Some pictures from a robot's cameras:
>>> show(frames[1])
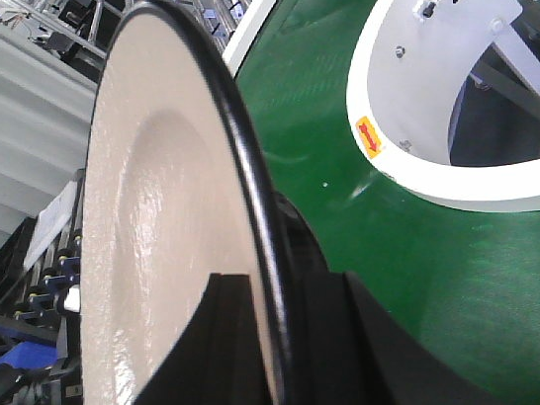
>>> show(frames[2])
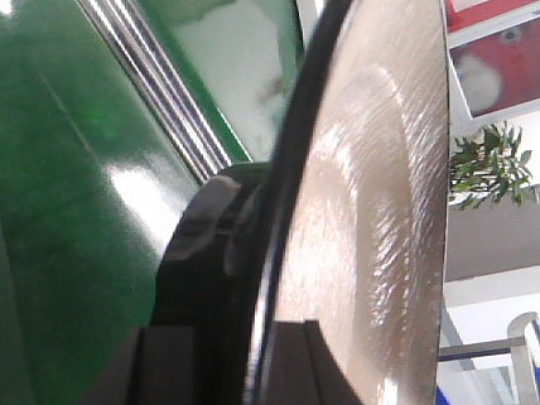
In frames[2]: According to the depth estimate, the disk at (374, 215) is 229 mm from the camera.
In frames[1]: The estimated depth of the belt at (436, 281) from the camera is 559 mm.
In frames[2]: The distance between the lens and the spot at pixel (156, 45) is 649 mm.
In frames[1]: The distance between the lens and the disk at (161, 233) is 210 mm.
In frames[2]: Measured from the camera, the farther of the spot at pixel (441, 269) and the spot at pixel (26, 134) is the spot at pixel (26, 134).
